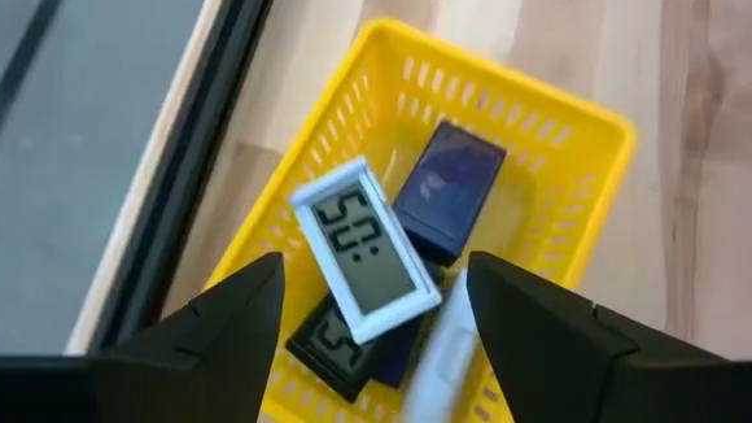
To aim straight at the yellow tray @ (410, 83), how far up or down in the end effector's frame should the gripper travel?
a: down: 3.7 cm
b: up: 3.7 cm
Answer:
b
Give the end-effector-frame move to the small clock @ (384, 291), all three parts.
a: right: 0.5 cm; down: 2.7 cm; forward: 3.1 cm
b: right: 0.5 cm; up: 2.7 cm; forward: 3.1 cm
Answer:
a
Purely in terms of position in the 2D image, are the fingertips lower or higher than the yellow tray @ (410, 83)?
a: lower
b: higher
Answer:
a
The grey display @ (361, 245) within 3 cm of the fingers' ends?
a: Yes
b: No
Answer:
b
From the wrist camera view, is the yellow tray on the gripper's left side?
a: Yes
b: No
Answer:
b
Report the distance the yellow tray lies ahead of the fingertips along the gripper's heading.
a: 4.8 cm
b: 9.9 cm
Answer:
b
